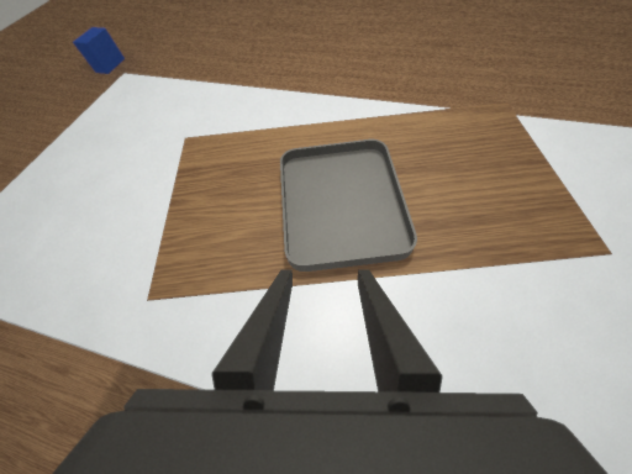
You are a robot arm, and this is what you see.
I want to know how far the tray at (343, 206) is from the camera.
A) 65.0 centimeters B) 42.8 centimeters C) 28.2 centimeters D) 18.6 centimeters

B)

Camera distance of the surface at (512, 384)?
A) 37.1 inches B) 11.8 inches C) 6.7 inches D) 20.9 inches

B)

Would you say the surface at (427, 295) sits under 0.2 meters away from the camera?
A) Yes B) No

B)

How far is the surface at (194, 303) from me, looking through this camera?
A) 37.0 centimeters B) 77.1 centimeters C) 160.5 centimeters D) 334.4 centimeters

A)

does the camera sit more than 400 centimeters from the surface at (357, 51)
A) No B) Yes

A)

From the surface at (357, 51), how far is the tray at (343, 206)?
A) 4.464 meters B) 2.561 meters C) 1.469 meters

B)

